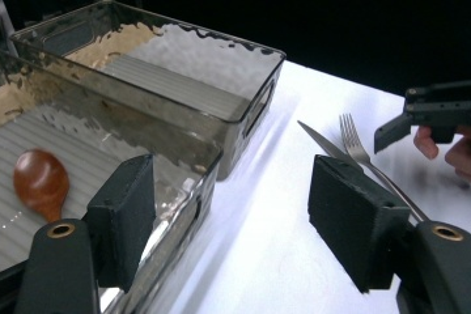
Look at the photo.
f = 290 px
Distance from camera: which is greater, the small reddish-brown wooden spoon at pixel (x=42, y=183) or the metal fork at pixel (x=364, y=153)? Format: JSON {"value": "metal fork"}
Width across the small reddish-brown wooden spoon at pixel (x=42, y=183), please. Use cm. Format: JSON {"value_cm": 4.5}
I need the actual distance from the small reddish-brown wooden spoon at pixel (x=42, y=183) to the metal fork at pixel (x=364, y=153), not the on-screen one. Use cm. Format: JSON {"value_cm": 32.7}
